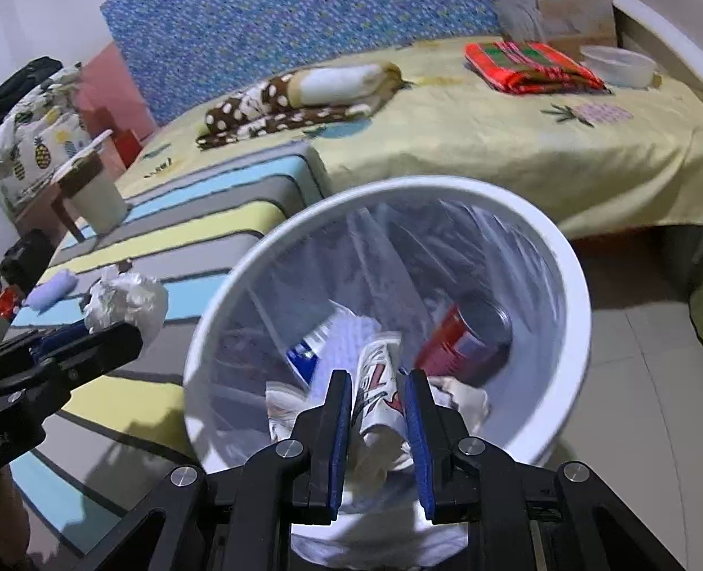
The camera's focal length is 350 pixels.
- the spot at (143, 78) observed depth: 1241 millimetres
- distant one of the spot at (524, 261), the spot at (134, 309): the spot at (524, 261)
- how much farther the spot at (506, 284) is than the spot at (444, 492): 165 millimetres
- depth to the spot at (292, 66): 1238 millimetres
- the spot at (134, 309) to the spot at (465, 86) straight line: 783 millimetres
